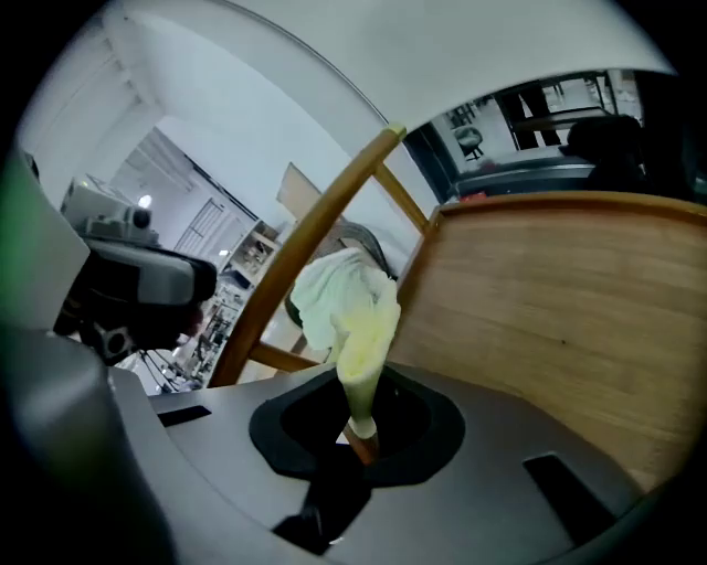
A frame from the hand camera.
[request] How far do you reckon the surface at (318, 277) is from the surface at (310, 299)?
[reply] 97 mm
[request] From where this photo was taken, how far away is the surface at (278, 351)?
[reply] 138 mm
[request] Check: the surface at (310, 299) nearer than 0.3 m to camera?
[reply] No
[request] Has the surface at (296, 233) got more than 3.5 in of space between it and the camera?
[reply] Yes
